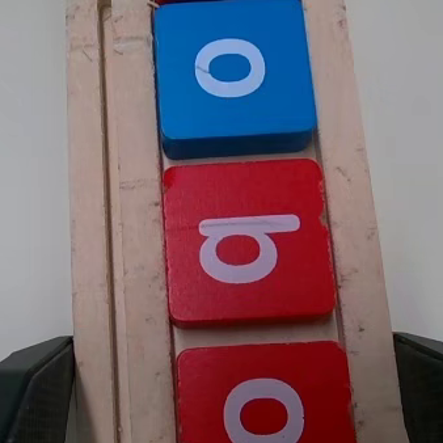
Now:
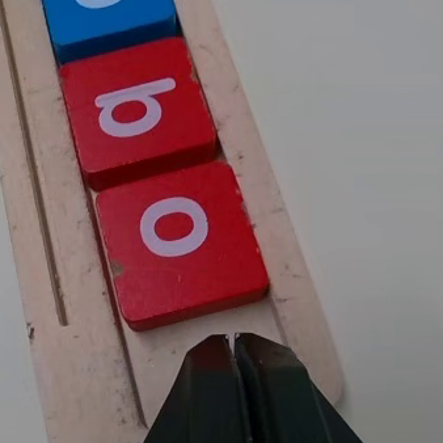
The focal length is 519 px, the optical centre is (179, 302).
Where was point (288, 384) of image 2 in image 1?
on the gripper
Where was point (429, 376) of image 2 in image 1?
out of view
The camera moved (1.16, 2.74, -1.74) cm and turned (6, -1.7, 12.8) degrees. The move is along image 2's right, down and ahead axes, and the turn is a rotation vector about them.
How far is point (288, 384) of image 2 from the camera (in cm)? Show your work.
In image 1: it moves with the camera, so can't triangulate
Estimated depth ≈ 7.3 cm
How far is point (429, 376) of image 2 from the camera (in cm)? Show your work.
In image 1: out of view, so can't triangulate
Estimated depth ≈ 13.1 cm
